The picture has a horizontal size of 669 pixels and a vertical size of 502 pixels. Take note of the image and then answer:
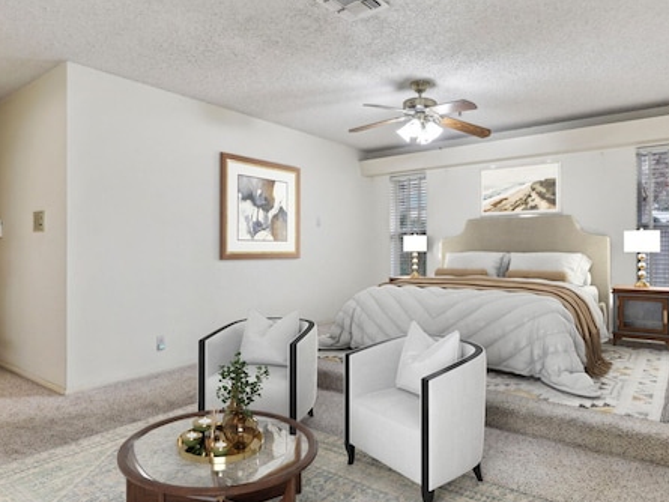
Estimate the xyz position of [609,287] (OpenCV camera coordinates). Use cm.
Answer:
(309, 42, 485)

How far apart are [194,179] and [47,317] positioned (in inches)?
68.7

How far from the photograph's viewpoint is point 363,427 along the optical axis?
242 centimetres

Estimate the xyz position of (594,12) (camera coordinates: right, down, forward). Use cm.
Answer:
(167, -153, 276)

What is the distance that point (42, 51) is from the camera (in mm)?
3775

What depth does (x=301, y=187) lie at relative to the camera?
6.00 metres

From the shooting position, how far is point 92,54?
380 centimetres

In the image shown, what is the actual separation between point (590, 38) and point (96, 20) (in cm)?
338

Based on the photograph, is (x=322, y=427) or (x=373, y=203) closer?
(x=322, y=427)

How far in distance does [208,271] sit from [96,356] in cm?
126

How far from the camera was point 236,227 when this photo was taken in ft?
17.2

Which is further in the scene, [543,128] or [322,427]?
[543,128]

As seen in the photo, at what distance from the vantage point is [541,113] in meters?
4.95

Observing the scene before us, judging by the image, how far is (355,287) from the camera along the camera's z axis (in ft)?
22.6

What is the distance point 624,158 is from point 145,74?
4928 mm

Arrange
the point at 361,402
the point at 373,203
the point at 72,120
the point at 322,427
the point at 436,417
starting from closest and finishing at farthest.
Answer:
the point at 436,417 → the point at 361,402 → the point at 322,427 → the point at 72,120 → the point at 373,203

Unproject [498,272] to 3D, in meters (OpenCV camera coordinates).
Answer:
(1.96, 0.26, 5.30)

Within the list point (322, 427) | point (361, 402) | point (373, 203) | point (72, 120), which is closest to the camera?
point (361, 402)

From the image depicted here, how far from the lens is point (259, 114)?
533cm

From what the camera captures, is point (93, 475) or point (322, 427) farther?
point (322, 427)

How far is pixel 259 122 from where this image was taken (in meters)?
5.49

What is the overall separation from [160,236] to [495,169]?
4076 millimetres

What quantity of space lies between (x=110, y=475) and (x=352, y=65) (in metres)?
3.23
